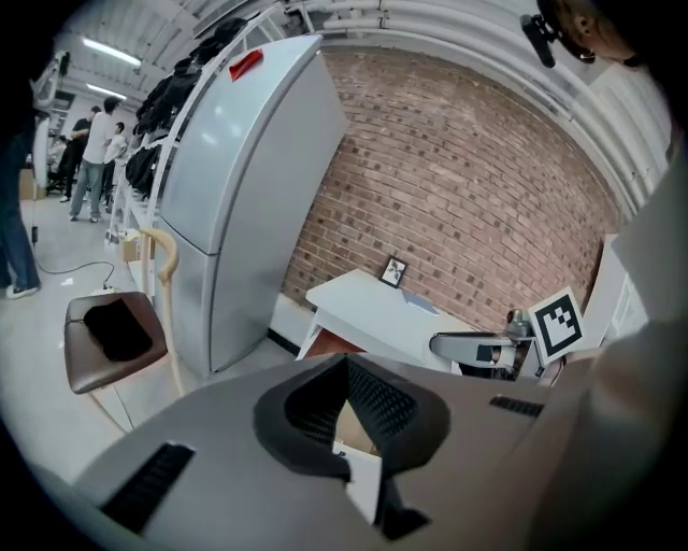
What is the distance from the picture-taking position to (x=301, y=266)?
100.5 centimetres

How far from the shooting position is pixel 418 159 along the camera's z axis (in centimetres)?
74.0

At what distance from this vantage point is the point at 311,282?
3.291ft

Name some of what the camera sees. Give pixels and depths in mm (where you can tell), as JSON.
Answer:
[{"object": "brown chair", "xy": [113, 339]}, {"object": "tall grey cabinet", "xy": [242, 183], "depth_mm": 414}]

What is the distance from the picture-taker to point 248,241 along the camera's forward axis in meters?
0.56

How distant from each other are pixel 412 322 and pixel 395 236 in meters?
0.52

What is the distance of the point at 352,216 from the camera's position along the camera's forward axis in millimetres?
882

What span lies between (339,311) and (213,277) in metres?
0.46

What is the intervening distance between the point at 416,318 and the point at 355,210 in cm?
64.7

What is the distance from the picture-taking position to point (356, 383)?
9.3 centimetres

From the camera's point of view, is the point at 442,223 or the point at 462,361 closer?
the point at 462,361

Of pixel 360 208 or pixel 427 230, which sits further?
pixel 360 208

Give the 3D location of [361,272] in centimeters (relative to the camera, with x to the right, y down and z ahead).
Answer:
(9.9, -1.6, 85.8)

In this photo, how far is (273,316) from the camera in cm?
105.8

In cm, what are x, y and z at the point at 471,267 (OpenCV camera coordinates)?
(70.0, -4.5, 75.4)

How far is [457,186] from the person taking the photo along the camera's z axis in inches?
27.97

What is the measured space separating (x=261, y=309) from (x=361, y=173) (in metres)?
0.96

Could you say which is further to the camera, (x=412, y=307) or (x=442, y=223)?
(x=442, y=223)
